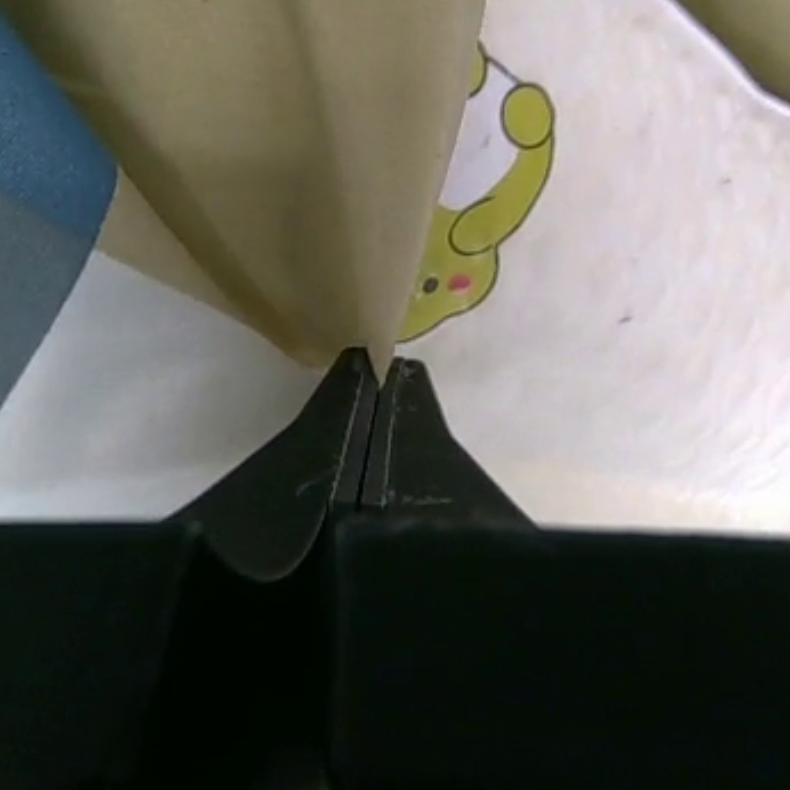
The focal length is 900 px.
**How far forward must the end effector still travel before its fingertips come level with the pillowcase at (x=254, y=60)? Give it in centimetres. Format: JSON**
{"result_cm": 8.3}

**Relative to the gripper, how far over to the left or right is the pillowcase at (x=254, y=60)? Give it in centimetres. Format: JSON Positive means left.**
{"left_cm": 3.1}

